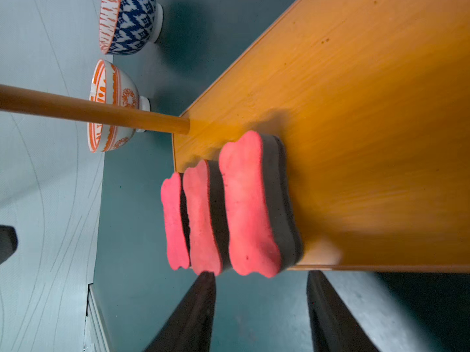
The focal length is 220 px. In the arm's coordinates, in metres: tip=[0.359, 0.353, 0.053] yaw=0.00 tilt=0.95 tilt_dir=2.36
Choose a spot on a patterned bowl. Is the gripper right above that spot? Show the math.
Patterned bowl: at (131, 13)
Where the gripper would land: (286, 280)
Offset right in the image ≈ -0.186 m
Offset up in the image ≈ 0.230 m
Image right, in the arm's axes = (cos(yaw), sin(yaw)) = (cos(0.00), sin(0.00)) = (1.000, 0.000)
Image up, in the arm's axes = (-sin(yaw), cos(yaw)) = (0.000, 1.000)
Move = offset right × image right + offset up × image up = -0.186 × (1.000, 0.000) + 0.230 × (0.000, 1.000) = (-0.186, 0.230) m
Target = tip + move = (0.359, 0.353) + (-0.186, 0.230) = (0.173, 0.583) m
Length of the move = √((-0.186)² + 0.230²) = 0.296 m
Lined up (within 0.02 m)? 0.296 ≥ 0.02, so no
